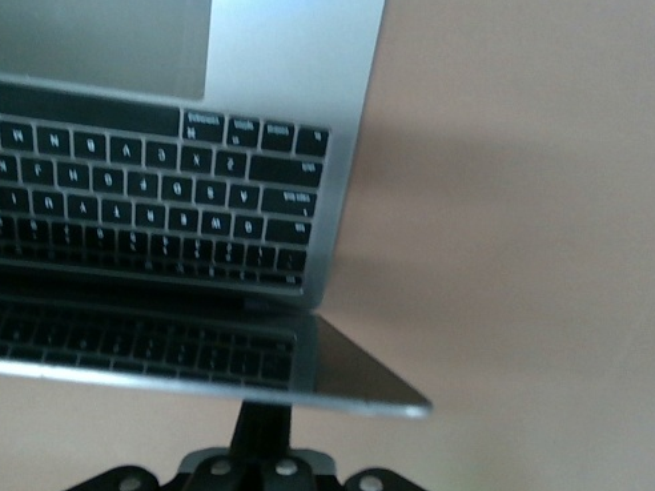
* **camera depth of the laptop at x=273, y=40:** 26 cm
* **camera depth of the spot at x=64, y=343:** 19 cm
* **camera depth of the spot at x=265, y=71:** 26 cm
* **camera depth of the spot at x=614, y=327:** 38 cm
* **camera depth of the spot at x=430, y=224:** 32 cm
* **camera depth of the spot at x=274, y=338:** 25 cm
